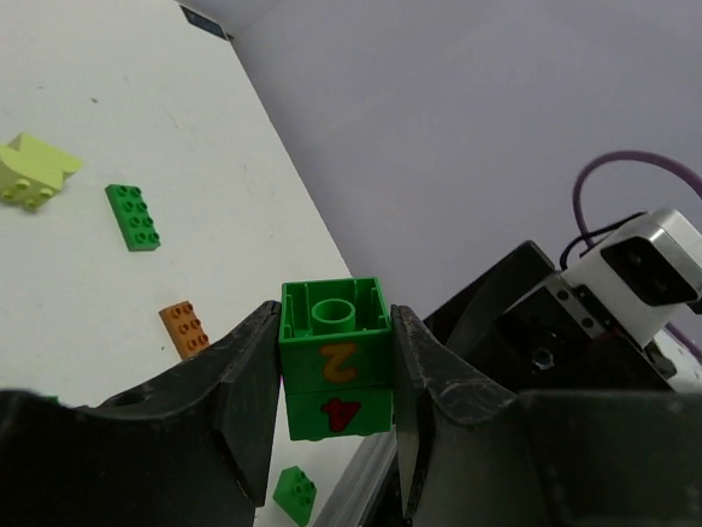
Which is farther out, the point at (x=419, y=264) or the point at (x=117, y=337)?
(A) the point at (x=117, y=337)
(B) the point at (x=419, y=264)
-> B
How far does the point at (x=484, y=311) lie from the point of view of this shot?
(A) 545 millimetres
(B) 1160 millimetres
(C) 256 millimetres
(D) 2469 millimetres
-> C
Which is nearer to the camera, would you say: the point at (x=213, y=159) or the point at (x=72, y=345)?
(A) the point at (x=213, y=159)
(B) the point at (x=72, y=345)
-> B
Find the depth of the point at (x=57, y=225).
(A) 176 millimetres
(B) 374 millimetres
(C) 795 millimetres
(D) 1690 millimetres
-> B
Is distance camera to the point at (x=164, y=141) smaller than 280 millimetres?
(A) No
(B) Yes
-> A
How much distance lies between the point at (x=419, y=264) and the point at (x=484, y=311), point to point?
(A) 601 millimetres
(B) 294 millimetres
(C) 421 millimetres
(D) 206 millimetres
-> A
